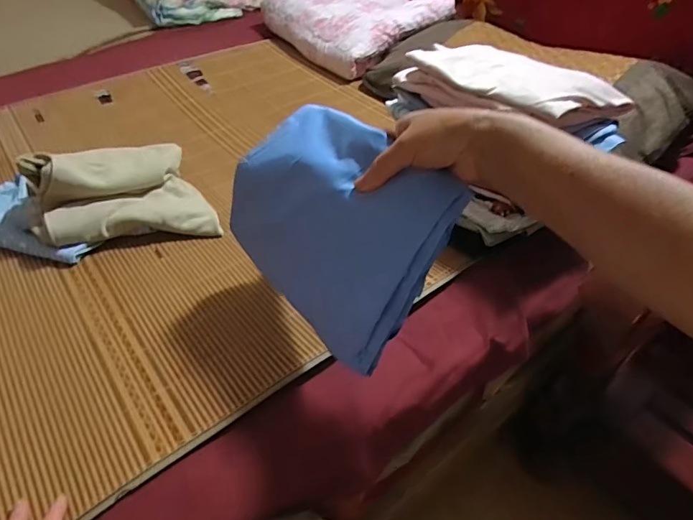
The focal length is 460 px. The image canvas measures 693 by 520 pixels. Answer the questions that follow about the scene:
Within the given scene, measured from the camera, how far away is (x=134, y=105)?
1.018 meters

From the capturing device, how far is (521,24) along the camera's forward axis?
109.5cm

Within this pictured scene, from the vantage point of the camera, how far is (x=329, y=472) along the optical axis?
18.62 inches

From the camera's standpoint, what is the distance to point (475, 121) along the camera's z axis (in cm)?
36.1

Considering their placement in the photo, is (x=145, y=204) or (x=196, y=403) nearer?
(x=196, y=403)

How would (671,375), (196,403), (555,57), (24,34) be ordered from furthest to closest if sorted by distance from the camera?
(24,34) → (555,57) → (671,375) → (196,403)

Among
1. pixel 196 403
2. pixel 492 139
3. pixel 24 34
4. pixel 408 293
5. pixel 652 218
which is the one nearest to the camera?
pixel 652 218

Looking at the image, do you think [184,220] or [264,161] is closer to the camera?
[264,161]

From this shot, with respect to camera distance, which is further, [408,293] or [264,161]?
[264,161]

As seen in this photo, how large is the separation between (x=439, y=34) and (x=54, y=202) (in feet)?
3.043

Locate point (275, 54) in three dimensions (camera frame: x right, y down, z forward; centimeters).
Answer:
(-18.8, -54.3, 121.2)

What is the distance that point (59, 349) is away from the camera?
540 millimetres

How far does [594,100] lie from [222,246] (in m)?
0.543

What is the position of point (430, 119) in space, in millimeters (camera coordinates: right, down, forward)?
(69, -115, 375)

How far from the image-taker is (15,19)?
4.554ft

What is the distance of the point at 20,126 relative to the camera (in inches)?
36.22

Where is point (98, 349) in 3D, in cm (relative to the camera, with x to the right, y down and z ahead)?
(-29.4, 10.6, 54.3)

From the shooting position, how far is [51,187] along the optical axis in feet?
2.086

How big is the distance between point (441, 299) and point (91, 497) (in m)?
0.443

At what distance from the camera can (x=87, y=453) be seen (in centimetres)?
45.2

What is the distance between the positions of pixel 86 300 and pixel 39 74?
0.867 metres

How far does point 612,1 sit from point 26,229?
3.686 feet

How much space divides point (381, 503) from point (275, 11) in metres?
1.200
